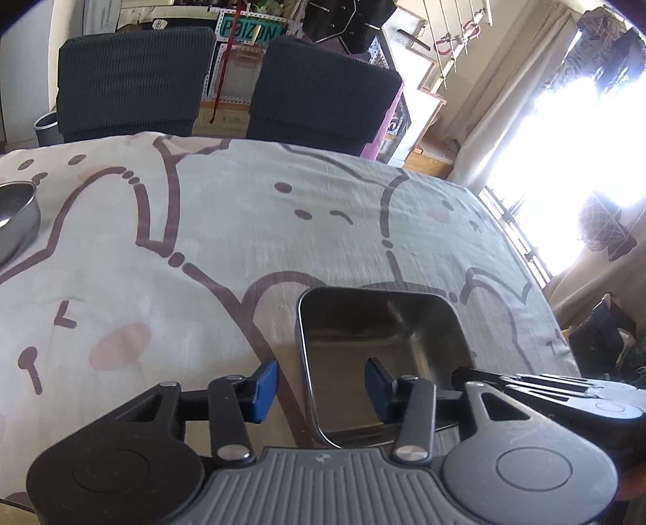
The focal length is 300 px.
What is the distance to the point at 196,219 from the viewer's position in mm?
252

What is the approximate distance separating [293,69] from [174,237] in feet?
2.164

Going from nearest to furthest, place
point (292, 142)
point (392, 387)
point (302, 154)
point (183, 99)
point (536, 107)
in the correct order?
1. point (392, 387)
2. point (302, 154)
3. point (183, 99)
4. point (292, 142)
5. point (536, 107)

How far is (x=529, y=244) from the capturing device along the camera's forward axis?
2069 mm

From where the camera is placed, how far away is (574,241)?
167.3 centimetres

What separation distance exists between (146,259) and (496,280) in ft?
1.371

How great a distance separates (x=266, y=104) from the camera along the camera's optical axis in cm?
69.9

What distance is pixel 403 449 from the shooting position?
0.061 metres

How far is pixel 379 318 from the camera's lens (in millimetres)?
224

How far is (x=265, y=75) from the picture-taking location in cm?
62.5

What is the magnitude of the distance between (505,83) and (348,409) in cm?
294.5

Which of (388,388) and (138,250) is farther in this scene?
(138,250)

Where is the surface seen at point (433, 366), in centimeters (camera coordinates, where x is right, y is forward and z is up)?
(8.9, 22.5, -5.7)

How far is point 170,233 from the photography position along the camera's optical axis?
23.4 cm

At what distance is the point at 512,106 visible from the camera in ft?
5.746

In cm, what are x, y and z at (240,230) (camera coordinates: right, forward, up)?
(-7.3, 26.3, 5.8)

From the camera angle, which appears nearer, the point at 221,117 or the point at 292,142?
the point at 292,142

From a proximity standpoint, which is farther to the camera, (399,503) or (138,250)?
(138,250)

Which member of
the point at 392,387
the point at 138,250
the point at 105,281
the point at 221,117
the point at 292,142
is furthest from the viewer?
the point at 221,117

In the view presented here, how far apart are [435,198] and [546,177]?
237.2 cm

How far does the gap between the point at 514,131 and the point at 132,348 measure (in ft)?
9.518

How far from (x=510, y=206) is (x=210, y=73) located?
257.6cm

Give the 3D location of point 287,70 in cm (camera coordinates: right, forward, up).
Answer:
(-8.9, 61.8, 58.0)
